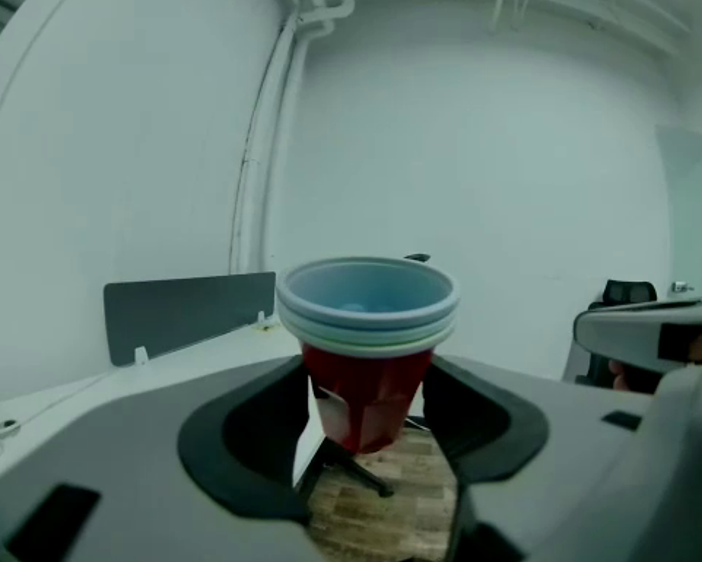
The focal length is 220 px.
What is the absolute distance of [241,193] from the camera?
944 mm

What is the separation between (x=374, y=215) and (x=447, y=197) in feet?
1.406

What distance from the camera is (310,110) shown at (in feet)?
3.907

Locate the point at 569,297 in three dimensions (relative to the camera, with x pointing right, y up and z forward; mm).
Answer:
(1305, -144, 984)

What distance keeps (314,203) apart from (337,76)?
37.34 inches

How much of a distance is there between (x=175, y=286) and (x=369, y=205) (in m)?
0.991

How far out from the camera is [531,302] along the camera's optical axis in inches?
41.68

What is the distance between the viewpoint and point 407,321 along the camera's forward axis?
7.6 cm

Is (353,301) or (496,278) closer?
(353,301)

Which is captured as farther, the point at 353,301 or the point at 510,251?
the point at 510,251

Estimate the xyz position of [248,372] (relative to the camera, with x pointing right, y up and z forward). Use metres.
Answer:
(-0.044, -0.040, 0.089)

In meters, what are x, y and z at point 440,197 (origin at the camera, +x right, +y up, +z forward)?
(0.498, 0.460, 1.113)

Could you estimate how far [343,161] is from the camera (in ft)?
3.888

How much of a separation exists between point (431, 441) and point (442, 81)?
229.9cm

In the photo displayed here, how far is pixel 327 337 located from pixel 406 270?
0.059 m

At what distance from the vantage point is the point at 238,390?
0.245 feet

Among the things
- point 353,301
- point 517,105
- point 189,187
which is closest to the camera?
point 353,301

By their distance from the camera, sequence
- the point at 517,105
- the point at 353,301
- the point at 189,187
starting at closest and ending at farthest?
the point at 353,301 → the point at 189,187 → the point at 517,105

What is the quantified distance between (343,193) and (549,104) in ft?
5.040

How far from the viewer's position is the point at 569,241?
94.9 cm

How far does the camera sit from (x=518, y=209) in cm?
101.6

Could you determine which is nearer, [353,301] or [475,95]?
[353,301]

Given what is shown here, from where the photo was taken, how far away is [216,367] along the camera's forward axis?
0.613 meters
